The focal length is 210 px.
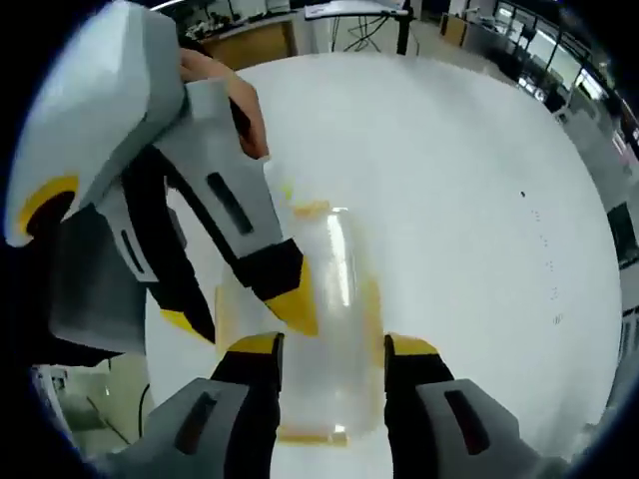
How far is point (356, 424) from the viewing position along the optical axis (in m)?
0.154

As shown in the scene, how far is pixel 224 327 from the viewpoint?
0.200 meters

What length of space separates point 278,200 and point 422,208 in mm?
173

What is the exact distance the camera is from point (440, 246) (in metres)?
0.213

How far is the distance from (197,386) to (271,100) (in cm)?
43.9

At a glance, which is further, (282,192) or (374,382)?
(282,192)

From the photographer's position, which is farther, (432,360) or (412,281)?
(412,281)

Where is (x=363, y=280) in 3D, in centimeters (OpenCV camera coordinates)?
(3.6, 3.8, 20.8)

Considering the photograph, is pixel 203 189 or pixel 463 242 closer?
pixel 203 189

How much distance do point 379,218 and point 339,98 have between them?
25.0cm

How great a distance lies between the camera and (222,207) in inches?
2.67

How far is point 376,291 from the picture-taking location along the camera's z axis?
0.203m

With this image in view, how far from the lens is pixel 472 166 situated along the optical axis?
249 millimetres

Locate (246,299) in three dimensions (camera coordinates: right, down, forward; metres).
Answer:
(-0.087, 0.061, 0.209)

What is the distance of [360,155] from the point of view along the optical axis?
0.863ft

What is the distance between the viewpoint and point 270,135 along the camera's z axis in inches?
11.54

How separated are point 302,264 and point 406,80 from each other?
18.87 inches

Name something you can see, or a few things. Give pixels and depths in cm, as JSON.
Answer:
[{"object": "yellow latches", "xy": [371, 304], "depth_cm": 19.9}]
